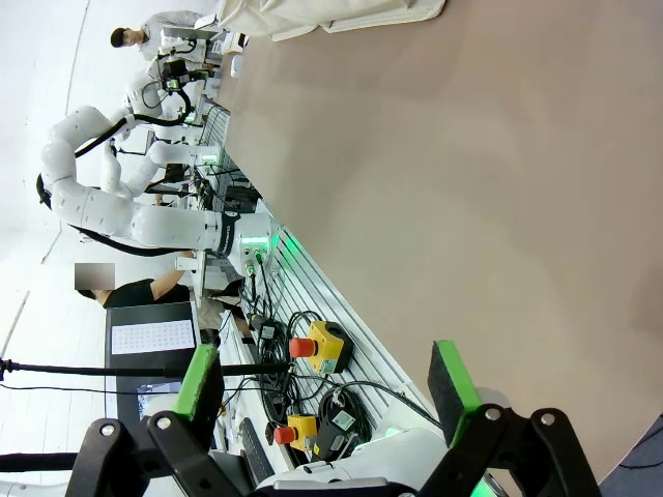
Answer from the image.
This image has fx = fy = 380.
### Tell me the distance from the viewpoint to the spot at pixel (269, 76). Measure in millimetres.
about 770 mm

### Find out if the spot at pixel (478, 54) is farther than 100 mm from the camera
yep

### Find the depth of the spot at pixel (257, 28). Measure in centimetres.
about 58.9 cm

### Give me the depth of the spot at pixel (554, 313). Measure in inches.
about 8.2 in

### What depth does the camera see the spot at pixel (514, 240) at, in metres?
about 0.239 m

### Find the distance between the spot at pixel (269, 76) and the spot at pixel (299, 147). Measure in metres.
about 0.314 m

